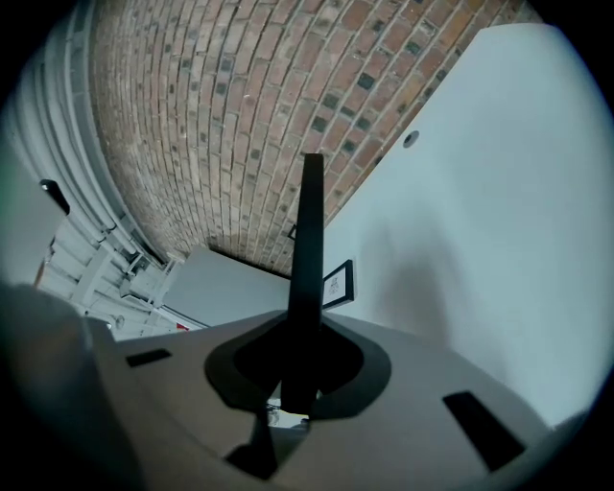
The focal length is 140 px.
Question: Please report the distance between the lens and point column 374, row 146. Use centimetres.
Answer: The depth is 39.7 centimetres.

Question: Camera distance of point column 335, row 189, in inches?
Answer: 21.8 inches, roughly.

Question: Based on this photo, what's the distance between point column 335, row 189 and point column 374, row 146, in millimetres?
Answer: Looks like 216 millimetres.

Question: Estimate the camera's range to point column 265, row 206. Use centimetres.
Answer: Depth: 68.4 centimetres.

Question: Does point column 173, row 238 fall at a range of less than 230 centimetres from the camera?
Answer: Yes.

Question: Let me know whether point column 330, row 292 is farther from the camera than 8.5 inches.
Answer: Yes.

